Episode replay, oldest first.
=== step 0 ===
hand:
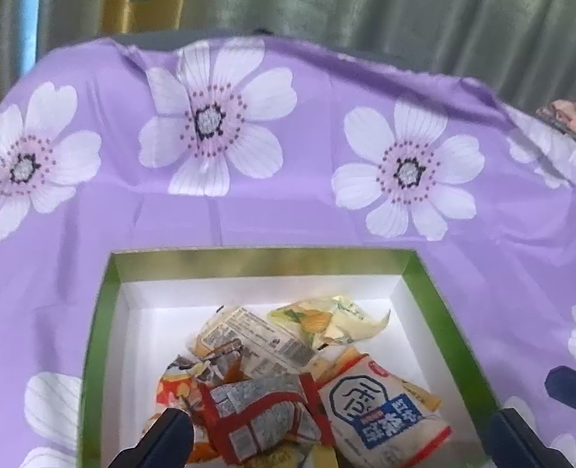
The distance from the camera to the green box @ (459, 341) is nine inches.
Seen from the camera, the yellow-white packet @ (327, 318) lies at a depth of ten inches.
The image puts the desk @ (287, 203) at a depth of nineteen inches.
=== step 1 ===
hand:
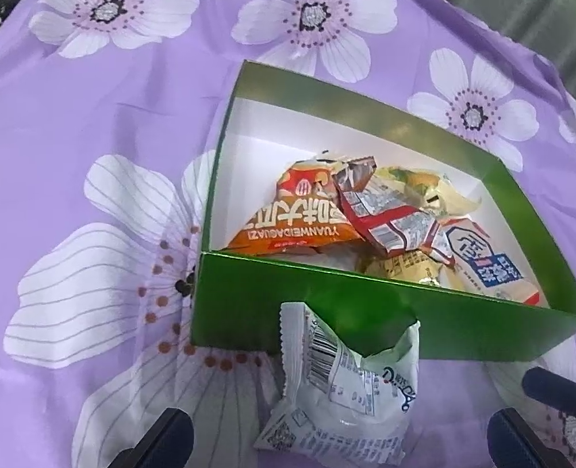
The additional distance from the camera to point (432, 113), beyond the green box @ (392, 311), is fourteen inches.
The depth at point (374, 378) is five inches.
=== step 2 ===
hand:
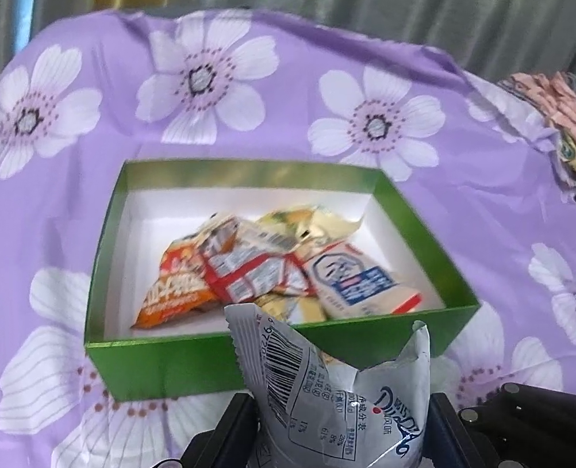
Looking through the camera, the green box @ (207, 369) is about eight inches away.
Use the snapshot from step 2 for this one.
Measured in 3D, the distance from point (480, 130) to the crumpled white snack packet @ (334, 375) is twenty-five inches.
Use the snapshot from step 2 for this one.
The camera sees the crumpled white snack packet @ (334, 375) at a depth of four inches.
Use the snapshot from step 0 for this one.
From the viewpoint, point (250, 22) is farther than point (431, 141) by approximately eleven inches.
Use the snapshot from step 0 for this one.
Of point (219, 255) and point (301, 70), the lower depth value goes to point (219, 255).
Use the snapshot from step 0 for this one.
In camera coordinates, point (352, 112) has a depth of nineteen inches.
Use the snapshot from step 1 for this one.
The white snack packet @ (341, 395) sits five inches from the camera.
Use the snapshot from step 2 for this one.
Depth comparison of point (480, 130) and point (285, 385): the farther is point (480, 130).
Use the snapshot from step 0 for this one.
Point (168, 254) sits eleven inches from the camera.
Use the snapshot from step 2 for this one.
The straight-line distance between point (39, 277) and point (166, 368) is six inches.
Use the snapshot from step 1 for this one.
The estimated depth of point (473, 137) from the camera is twenty inches.
